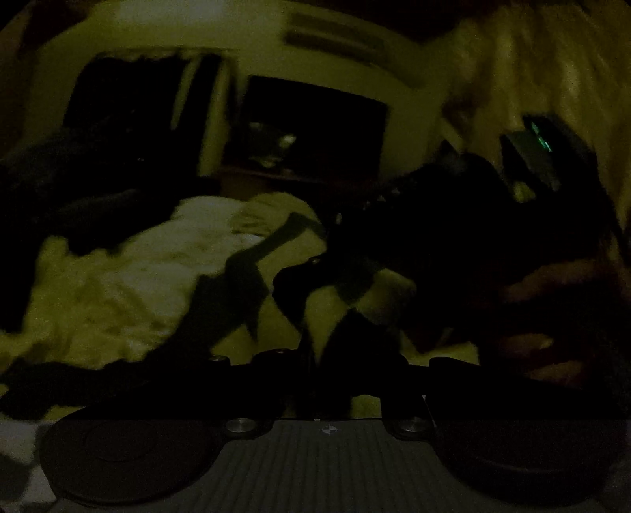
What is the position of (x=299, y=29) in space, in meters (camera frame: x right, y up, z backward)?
(-0.222, 1.934, -1.771)

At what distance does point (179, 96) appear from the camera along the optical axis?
1.520 meters

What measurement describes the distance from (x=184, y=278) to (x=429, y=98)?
2350 mm

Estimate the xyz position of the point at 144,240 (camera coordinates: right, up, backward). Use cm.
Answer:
(-45.8, 7.2, -63.5)

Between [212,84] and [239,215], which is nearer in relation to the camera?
[239,215]

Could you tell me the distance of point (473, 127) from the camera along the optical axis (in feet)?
5.391

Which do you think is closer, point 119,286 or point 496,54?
point 119,286

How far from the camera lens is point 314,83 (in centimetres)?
196.8

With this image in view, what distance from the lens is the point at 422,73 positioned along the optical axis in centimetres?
205.8

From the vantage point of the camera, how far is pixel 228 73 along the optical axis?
5.203 feet

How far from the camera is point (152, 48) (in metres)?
1.439

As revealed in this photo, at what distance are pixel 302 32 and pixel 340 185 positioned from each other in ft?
4.493

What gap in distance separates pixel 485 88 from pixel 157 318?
2060 mm

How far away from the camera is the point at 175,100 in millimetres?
1522

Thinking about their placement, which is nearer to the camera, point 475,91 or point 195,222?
point 195,222

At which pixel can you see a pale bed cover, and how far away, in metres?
(130,284), 0.423 metres

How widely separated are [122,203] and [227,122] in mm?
1416

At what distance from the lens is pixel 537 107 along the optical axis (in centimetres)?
111.6
